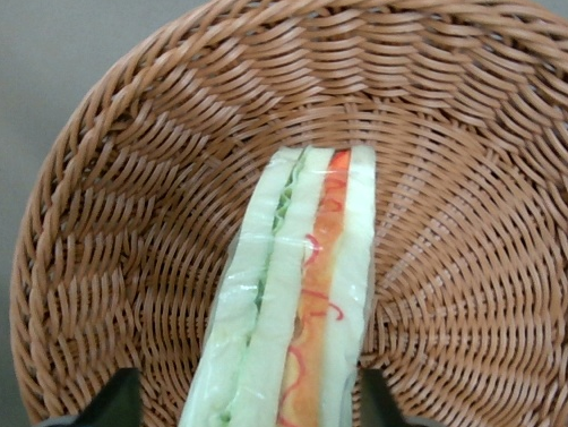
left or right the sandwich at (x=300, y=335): Right
